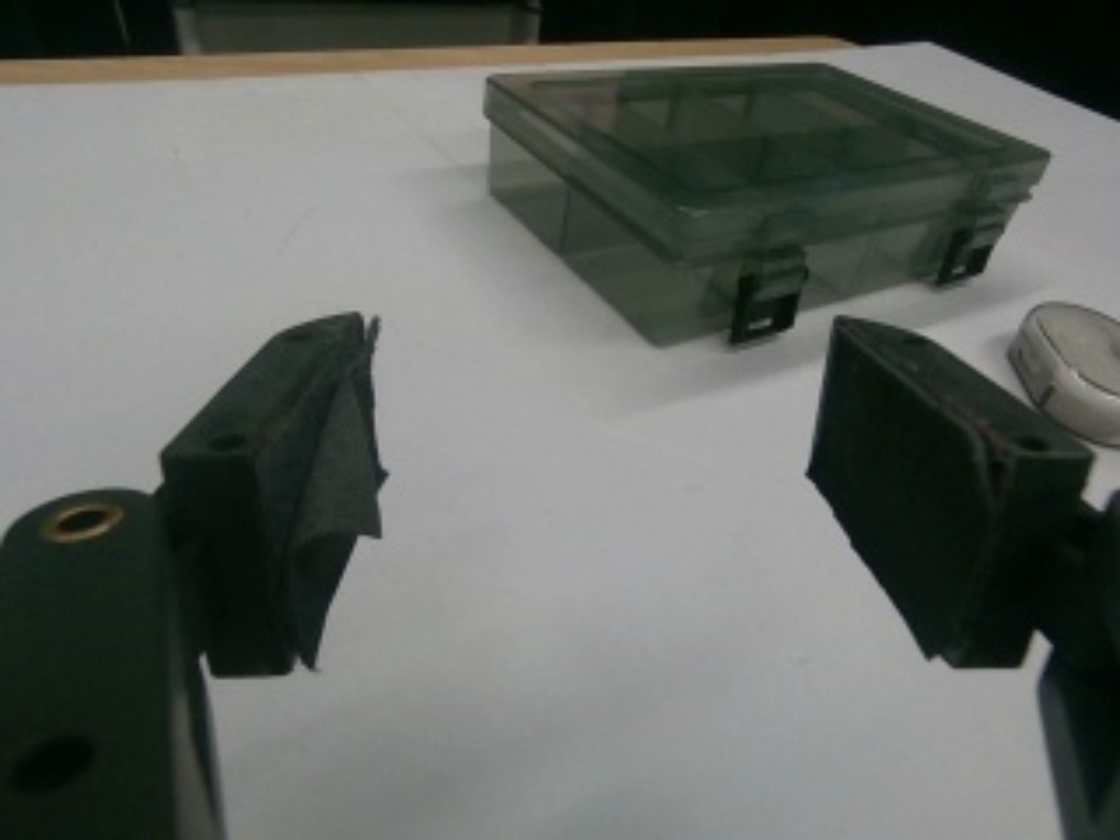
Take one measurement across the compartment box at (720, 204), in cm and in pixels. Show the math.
Actual span ≈ 21.4 cm
Edge pixels: (508, 211), (1026, 196)
Apparent span = √((1026 − 508)² + (211 − 196)²) = 518 px
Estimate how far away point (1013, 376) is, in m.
0.274
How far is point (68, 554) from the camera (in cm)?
6.6
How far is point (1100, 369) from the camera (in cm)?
25.1
